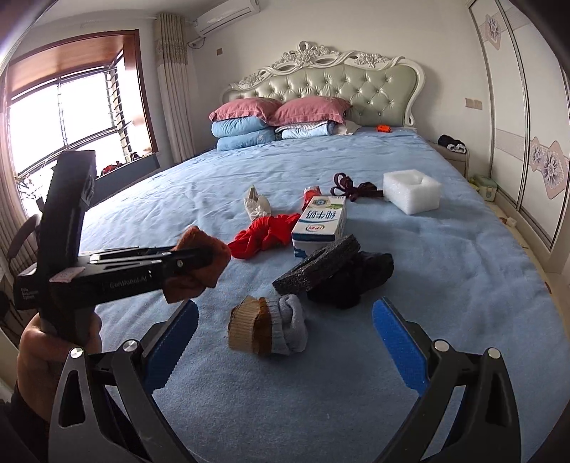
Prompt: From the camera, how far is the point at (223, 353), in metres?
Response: Roughly 0.163 m.

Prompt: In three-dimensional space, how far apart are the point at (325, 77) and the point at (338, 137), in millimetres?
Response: Around 862 mm, point to point.

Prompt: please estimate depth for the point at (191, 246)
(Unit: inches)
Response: About 7.4 in.

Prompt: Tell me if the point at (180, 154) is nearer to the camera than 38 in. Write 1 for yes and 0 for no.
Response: 0

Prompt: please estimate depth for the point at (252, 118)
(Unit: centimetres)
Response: I'd estimate 159.3 cm.

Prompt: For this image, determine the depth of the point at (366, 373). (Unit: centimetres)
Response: Approximately 12.6 cm.

